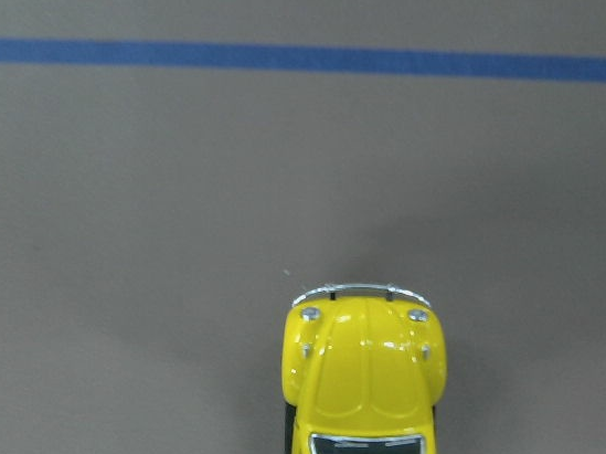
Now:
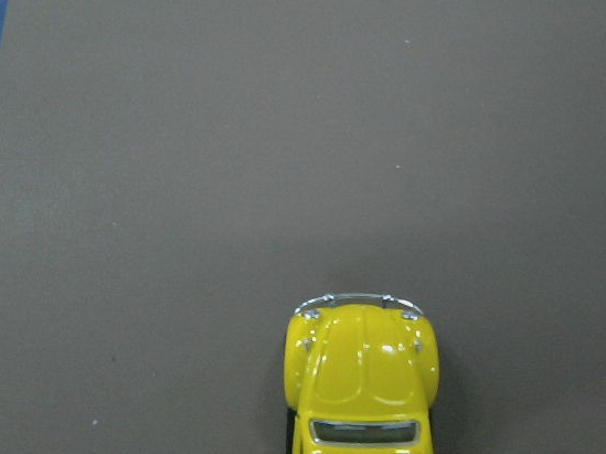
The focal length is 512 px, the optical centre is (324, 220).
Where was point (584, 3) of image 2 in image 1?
out of view
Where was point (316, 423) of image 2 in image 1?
moved
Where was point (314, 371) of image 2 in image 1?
moved
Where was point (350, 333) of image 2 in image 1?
moved
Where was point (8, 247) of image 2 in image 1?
out of view
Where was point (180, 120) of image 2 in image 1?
out of view
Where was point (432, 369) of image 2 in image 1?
moved
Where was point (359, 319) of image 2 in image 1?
moved
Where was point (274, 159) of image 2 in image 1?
out of view
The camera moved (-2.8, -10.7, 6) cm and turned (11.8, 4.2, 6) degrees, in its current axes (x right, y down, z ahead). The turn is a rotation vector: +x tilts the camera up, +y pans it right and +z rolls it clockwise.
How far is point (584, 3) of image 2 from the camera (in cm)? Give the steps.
Same point in image 1: out of view, so can't triangulate
Depth by eye ≈ 24.6 cm
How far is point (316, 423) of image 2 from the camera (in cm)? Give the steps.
Same point in image 1: it moved, so can't triangulate
Depth by eye ≈ 13.2 cm
